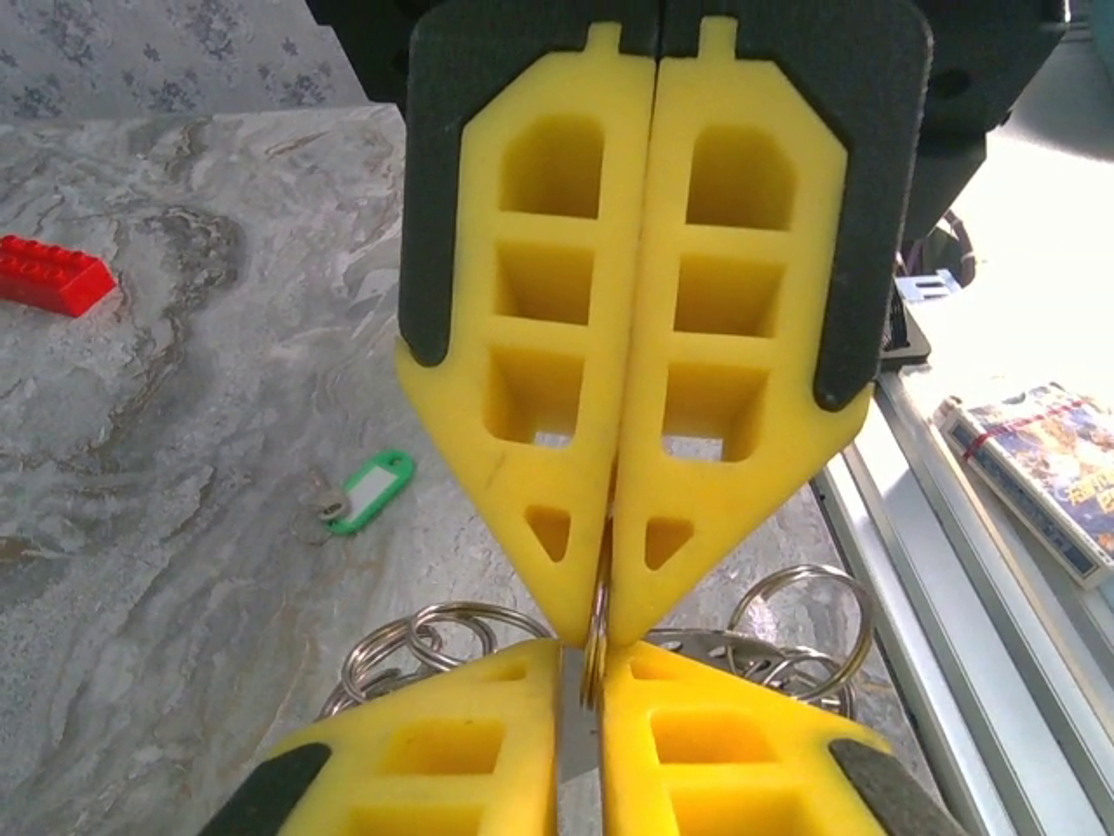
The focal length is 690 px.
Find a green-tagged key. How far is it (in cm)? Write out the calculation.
Position in the image: (369, 492)
Endpoints: (328, 529), (407, 453)
Size in pixels = √((407 − 328)² + (529 − 453)²) = 110 px
Physical size ≈ 4.8 cm
Depth = focal length × physical size ÷ size in pixels = 690 × 4.8 ÷ 110 = 30.1 cm
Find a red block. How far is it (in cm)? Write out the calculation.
Position in the image: (53, 274)
Endpoints: (46, 309), (62, 247)
Size in pixels = √((62 − 46)² + (309 − 247)²) = 64 px
Physical size ≈ 3.6 cm
Depth = focal length × physical size ÷ size in pixels = 690 × 3.6 ÷ 64 = 38.8 cm
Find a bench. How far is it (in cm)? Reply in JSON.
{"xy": [174, 558], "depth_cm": 28.2}
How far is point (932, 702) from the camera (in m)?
0.248
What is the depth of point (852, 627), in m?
0.265
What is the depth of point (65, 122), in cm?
52.1
